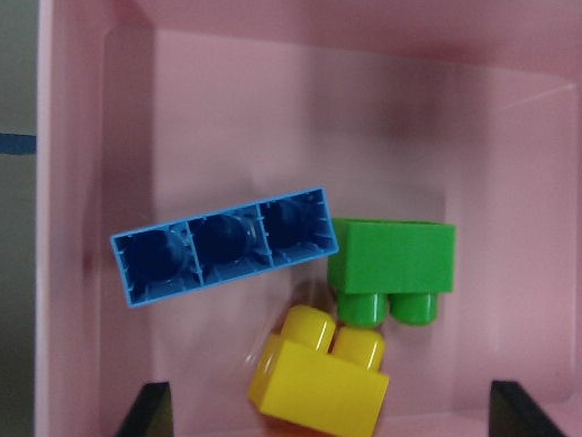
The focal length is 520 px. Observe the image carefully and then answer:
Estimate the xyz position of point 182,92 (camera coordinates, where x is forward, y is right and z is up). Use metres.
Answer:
(0.285, -0.060, 0.069)

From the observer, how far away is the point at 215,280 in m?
0.234

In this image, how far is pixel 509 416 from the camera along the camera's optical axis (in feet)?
0.432

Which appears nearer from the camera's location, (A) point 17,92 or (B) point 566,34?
(A) point 17,92

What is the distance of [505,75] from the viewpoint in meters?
0.339

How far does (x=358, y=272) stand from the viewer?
27.3 centimetres

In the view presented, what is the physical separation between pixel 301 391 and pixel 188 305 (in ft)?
0.253

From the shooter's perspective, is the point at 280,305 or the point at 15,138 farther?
the point at 280,305

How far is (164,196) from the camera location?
0.935 feet

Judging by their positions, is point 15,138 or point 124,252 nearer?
point 124,252

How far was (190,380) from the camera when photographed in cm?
29.2

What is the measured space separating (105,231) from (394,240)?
154mm

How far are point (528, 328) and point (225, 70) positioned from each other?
256mm

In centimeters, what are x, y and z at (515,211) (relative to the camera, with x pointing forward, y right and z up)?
(34.2, 14.7, 0.4)

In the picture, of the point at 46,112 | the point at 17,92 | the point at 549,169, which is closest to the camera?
the point at 46,112

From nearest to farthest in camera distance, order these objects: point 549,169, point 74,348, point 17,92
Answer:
point 74,348 → point 17,92 → point 549,169

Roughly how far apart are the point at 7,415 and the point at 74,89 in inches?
6.88

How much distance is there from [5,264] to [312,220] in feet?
0.521

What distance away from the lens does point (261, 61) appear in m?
0.296

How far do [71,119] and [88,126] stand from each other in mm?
36

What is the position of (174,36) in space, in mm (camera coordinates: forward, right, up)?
(283, -64, 100)

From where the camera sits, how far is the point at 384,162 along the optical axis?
0.317 metres

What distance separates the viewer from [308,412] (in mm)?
275
